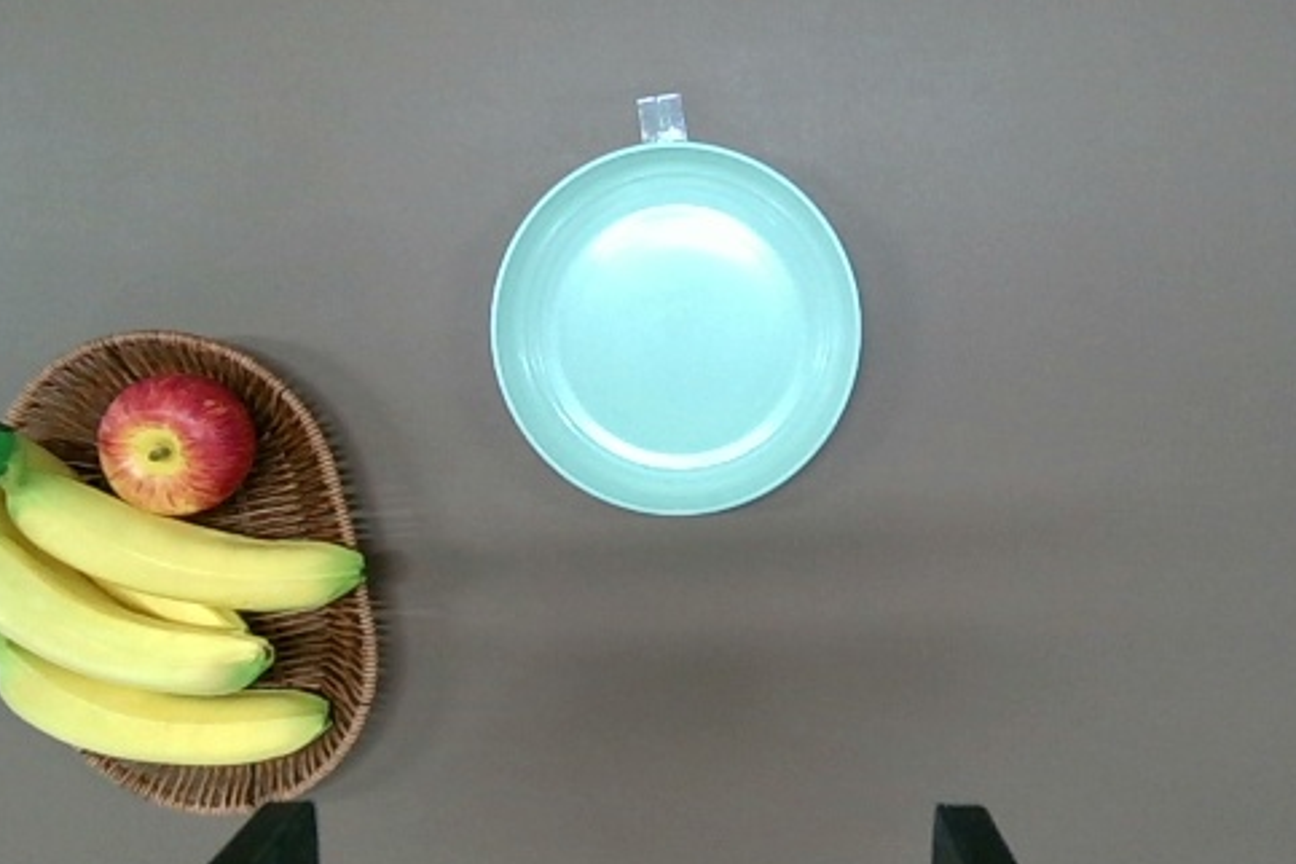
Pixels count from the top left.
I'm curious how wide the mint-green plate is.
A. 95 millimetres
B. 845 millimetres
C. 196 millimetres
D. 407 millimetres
C
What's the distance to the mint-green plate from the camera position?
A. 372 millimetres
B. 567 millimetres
B
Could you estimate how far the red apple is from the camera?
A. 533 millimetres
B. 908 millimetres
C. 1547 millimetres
A
